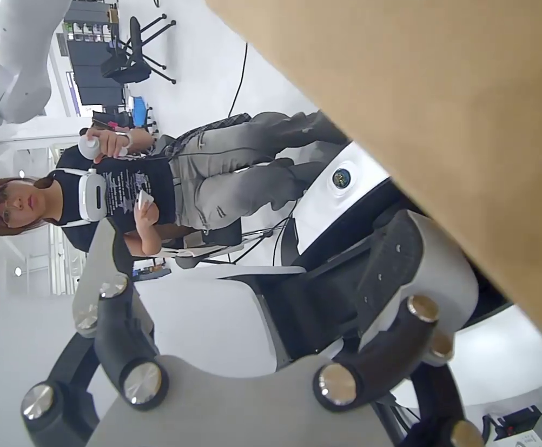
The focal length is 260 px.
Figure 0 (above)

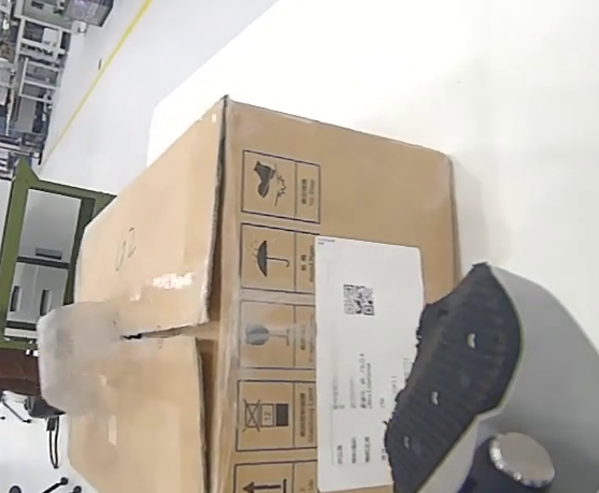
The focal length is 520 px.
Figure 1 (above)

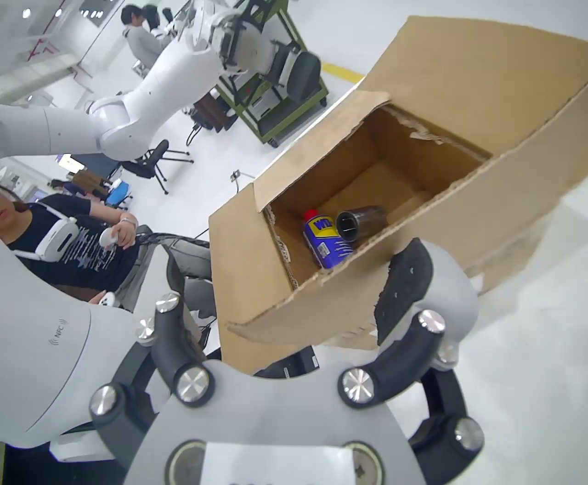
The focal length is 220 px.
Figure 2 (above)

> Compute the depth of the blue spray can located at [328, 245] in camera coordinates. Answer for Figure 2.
363mm
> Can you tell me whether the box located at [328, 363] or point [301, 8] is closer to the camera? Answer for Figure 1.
the box located at [328, 363]
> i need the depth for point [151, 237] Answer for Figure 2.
1031mm
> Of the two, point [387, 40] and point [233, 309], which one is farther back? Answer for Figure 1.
point [387, 40]
